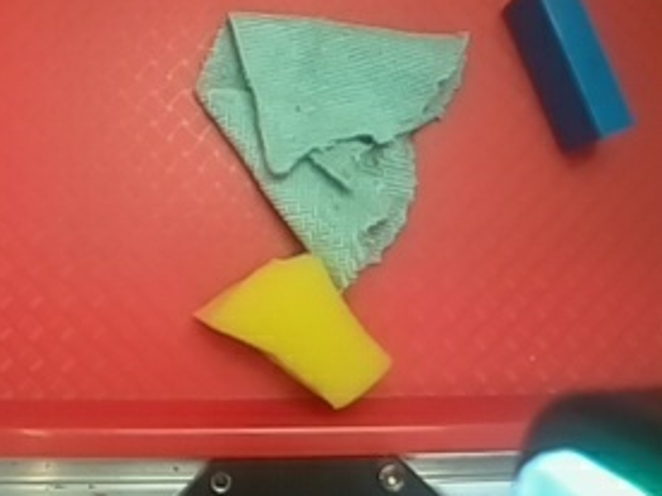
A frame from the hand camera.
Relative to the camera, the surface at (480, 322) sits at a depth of 30.8 centimetres.
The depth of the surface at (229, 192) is 30.0 centimetres.
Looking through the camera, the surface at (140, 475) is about 29.4 centimetres away.
